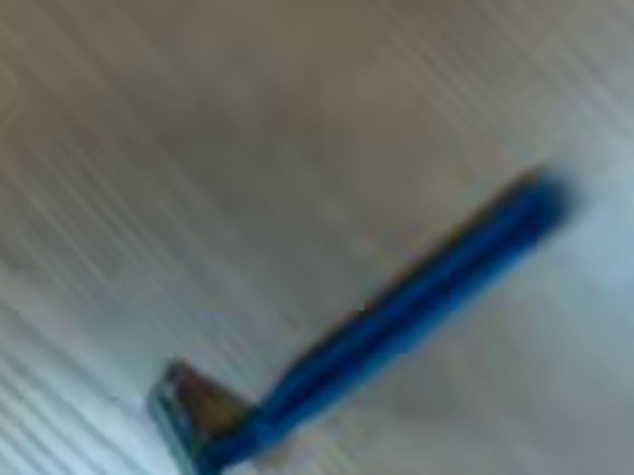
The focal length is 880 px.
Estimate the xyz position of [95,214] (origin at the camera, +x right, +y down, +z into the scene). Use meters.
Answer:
(-0.058, -0.006, 0.225)

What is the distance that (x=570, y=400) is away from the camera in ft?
0.72

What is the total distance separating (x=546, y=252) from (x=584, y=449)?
5.0 cm

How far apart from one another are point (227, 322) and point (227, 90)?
59 mm

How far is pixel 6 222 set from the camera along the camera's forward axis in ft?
0.75

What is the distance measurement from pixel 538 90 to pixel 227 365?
0.10 metres

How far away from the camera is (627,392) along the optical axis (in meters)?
0.22

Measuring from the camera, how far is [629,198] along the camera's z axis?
0.21 m

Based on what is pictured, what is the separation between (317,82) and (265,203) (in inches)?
1.26

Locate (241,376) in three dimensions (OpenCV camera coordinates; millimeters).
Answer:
(-20, 36, 227)

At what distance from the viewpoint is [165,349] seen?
22.8 centimetres

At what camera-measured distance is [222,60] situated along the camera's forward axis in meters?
0.22

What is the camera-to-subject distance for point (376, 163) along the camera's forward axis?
21.6 cm

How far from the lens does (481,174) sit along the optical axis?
0.21m

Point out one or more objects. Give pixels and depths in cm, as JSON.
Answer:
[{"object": "razor", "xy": [368, 344], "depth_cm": 22.2}]

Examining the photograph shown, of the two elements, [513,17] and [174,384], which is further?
[174,384]
